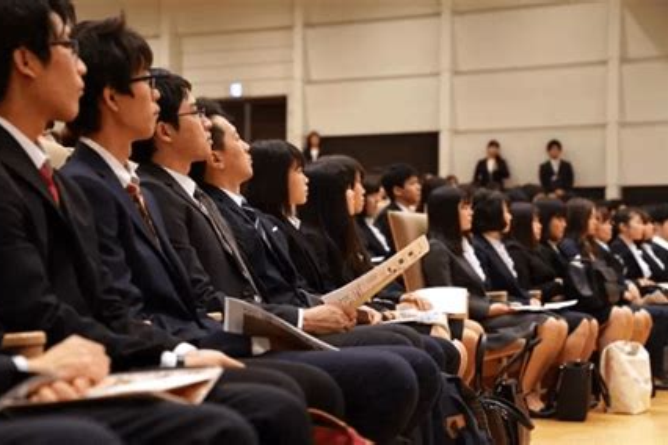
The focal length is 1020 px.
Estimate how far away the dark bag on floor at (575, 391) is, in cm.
571.1
